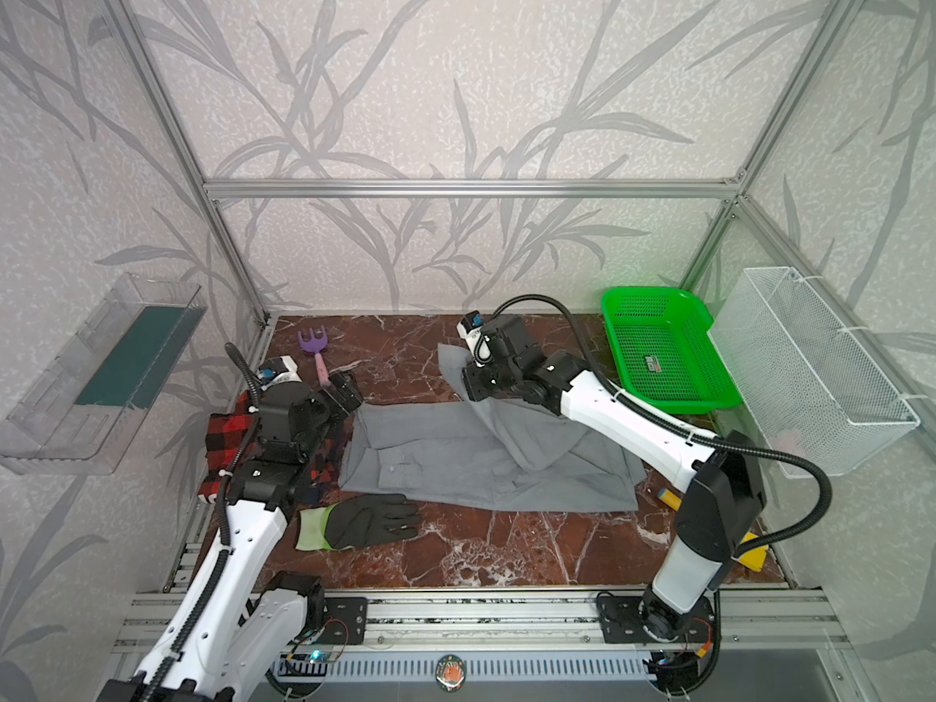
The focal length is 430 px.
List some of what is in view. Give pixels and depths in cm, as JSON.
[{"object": "black green work glove", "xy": [377, 516], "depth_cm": 85.8}, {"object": "white wire mesh basket", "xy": [839, 410], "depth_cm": 61.1}]
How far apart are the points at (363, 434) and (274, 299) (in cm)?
53.3
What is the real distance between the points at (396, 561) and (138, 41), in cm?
104.1
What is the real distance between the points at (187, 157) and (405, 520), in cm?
87.2
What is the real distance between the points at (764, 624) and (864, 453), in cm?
35.3
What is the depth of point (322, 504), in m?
0.901
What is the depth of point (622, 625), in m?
0.750
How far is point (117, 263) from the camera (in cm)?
75.4
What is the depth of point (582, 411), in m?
0.569
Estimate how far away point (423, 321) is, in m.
1.239
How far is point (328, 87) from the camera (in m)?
0.833
